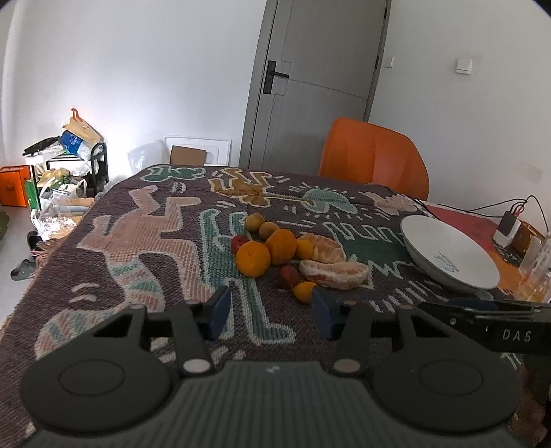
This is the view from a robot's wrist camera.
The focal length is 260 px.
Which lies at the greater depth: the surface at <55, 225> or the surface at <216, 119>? The surface at <216, 119>.
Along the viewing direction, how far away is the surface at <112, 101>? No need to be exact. 5 feet.
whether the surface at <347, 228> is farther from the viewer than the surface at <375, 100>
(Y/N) N.
